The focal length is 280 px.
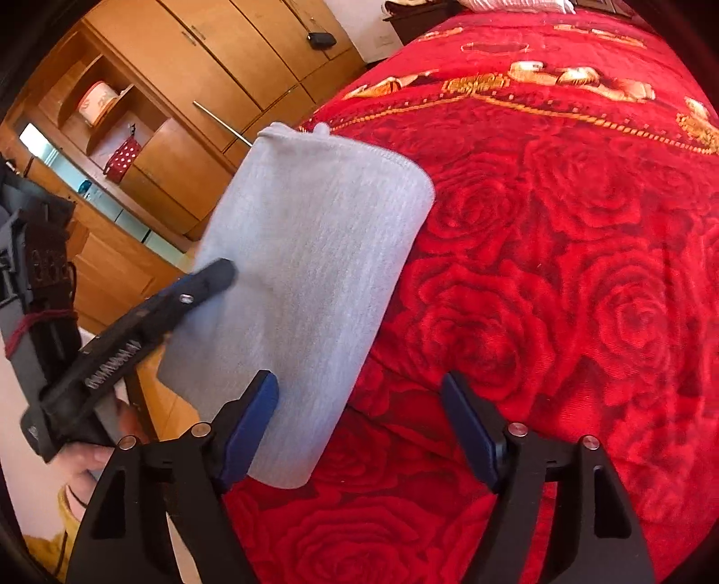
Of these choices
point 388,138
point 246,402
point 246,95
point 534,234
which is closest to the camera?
point 246,402

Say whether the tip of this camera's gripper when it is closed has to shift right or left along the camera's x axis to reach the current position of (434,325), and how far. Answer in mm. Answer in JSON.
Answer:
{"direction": "right", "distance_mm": 34}

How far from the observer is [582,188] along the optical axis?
0.354 feet

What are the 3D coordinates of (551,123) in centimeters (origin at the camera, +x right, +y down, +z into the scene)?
(14.8, -13.8, 14.1)

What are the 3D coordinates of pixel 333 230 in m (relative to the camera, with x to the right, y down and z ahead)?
(-0.013, -0.035, 0.132)

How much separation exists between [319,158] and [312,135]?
0.02 metres

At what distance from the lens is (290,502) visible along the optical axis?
0.12 metres

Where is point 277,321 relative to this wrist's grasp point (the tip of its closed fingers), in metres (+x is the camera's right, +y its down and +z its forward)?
(-0.043, -0.026, 0.006)

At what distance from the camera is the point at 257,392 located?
0.315ft

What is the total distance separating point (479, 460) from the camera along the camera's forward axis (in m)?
0.07

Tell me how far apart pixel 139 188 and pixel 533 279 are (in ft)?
6.22

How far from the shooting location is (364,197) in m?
0.13

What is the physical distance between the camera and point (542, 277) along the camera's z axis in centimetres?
10.7

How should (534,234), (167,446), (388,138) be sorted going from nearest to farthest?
(167,446)
(534,234)
(388,138)

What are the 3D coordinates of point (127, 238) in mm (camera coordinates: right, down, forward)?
(-1263, -343, 1085)

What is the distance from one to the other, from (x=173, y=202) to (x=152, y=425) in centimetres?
125.3

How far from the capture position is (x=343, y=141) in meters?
0.14

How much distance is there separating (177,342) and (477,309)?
0.570ft

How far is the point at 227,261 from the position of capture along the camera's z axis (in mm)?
148

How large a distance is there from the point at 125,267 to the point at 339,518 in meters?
1.74

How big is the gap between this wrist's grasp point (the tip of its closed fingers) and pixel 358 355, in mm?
11

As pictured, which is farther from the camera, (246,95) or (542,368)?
(246,95)

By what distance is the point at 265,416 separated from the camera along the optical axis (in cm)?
10.1

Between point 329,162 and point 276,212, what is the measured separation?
0.136 feet

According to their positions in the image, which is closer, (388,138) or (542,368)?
(542,368)

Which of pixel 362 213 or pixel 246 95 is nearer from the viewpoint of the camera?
pixel 362 213

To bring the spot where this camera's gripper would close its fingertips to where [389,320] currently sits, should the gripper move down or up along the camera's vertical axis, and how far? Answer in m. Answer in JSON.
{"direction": "up", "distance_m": 0.027}
